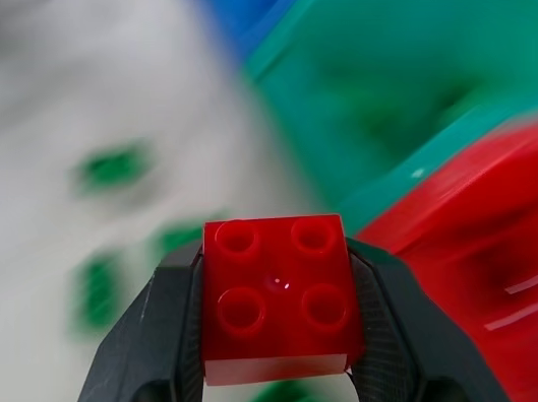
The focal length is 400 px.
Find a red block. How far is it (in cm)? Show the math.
Pixel: (282, 315)
Edges: (269, 219), (285, 377)
Apparent size = √((285 - 269)² + (377 - 219)²) = 159 px
Actual size ≈ 3.4 cm
Distance from the camera = focal length · actual size / apparent size = 400 · 3.4 / 159 = 8.6 cm
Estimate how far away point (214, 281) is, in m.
0.083
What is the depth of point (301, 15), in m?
0.201
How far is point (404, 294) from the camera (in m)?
0.069
